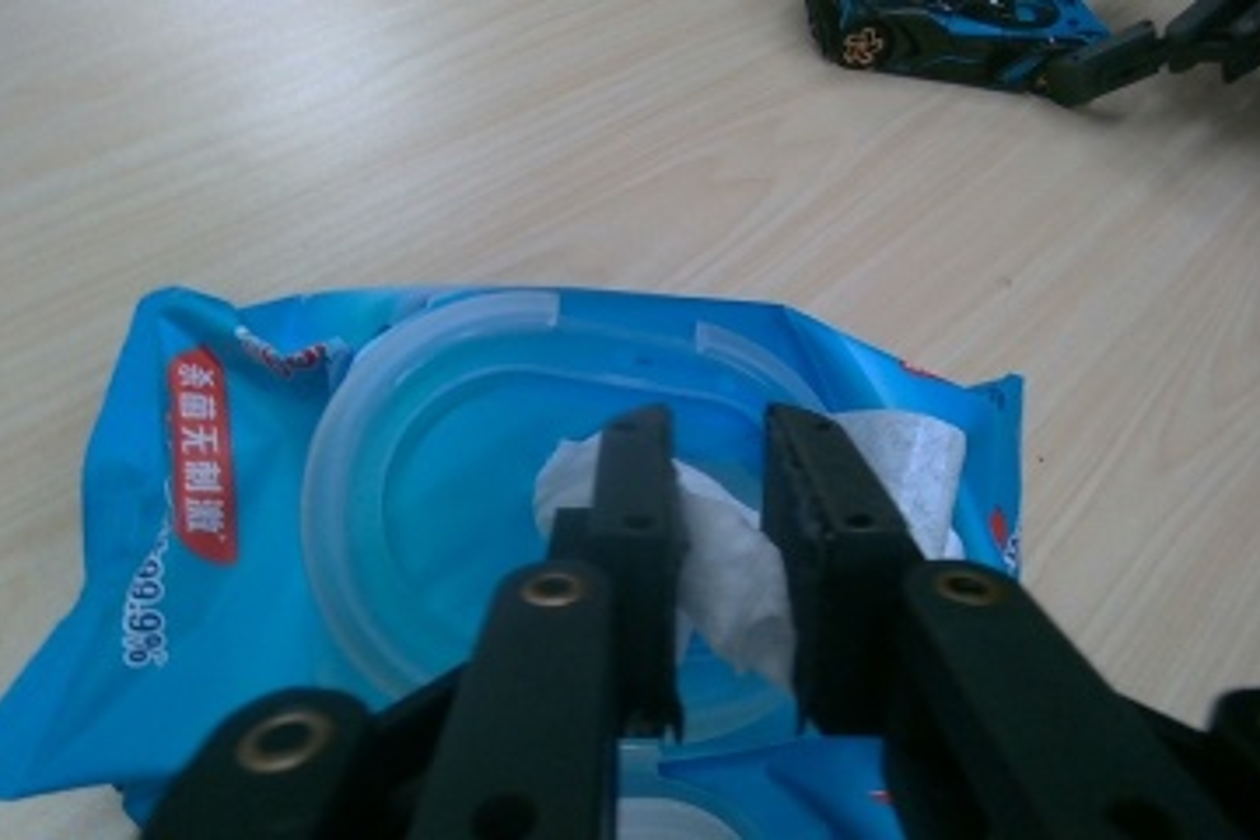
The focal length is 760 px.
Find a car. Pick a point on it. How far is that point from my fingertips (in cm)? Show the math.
Where the fingertips would meet: pixel (709, 470), depth ≈ 11.4 cm
Car: pixel (974, 43), depth ≈ 32.1 cm
Forward = object depth - fingertip depth = 32.1 - 11.4 = 20.7 cm
Right of the fingertips ≈ 13.1 cm
Down from the fingertips ≈ -16.8 cm
Straight-line distance = √(forward² + right² + down²) = √(20.7² + 13.1² + (-16.8)²) = 29.7 cm
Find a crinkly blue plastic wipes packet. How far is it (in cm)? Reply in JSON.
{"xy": [330, 428], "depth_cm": 12.7}
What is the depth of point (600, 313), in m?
0.146
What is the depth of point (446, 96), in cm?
28.7
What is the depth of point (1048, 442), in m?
0.247
